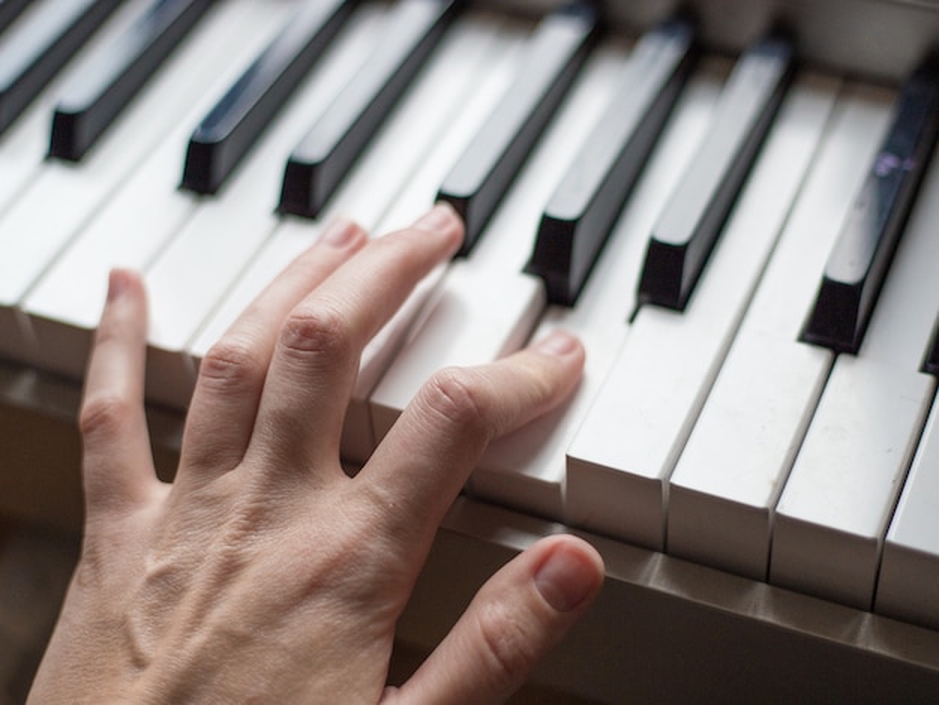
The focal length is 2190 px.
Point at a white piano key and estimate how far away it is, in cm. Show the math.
Position in the image: (771, 366)
Endpoints: (704, 560), (861, 92)
Apparent span = √((861 - 704)² + (560 - 92)²) = 494 px
Real span ≈ 10.6 cm
Distance from the camera = focal length × real span / apparent span = 2190 × 10.6 / 494 = 47.0 cm
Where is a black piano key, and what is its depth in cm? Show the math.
Position in the image: (611, 162)
Endpoints: (548, 297), (683, 21)
Apparent span = √((683 - 548)² + (297 - 21)²) = 307 px
Real span ≈ 7.3 cm
Distance from the camera = focal length × real span / apparent span = 2190 × 7.3 / 307 = 52.1 cm
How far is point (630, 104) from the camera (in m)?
0.54
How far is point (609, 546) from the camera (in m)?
0.47
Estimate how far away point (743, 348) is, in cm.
48.3
